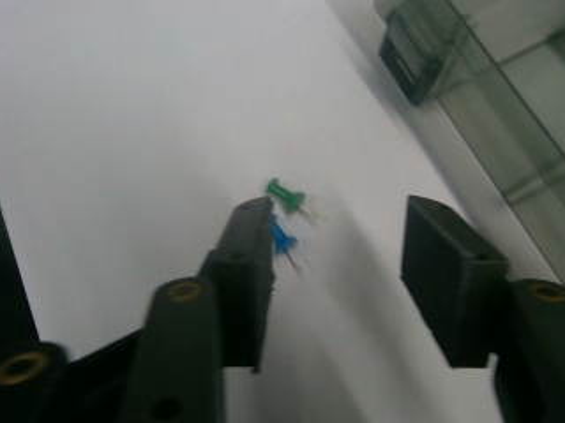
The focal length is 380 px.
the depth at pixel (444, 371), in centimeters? 12.2 cm
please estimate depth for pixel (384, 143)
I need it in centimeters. 14.4 cm
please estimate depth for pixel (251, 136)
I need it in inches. 5.9 in
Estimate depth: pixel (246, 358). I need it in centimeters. 7.7 cm
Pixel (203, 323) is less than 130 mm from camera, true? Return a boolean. True
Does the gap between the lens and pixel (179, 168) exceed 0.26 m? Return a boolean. False
